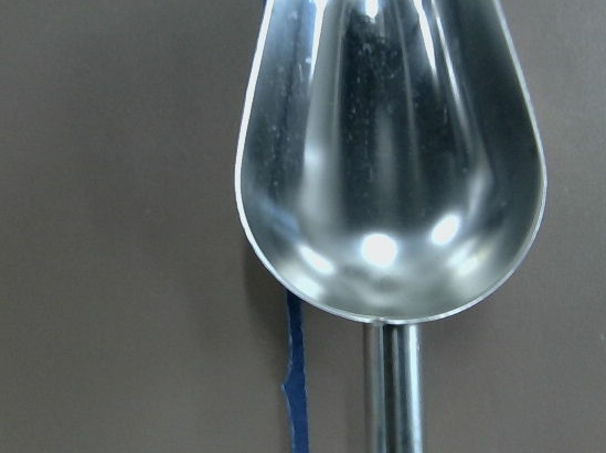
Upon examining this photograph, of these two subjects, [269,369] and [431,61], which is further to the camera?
[269,369]

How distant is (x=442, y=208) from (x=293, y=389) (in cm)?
8.6

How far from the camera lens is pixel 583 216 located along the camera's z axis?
0.604ft

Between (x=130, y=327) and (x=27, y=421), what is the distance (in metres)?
0.054

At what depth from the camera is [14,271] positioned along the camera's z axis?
7.71 inches

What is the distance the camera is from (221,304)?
192mm

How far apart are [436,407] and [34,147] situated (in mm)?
179

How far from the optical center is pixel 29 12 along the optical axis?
193 millimetres

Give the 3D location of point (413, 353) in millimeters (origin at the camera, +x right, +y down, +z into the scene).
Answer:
(40, 46, 182)

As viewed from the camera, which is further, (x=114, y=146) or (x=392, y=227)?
(x=114, y=146)

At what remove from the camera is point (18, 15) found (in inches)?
7.60

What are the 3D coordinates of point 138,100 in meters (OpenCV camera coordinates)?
(-0.061, -0.047, 0.192)

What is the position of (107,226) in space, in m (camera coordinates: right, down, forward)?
(-0.073, 0.000, 0.194)

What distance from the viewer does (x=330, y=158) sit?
17.2cm

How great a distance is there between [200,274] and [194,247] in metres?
0.011

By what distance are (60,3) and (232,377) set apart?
0.154 meters

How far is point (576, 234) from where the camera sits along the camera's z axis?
18.5cm

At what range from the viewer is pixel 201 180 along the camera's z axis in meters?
0.191

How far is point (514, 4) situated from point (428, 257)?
0.099 meters

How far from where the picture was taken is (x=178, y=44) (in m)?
0.190
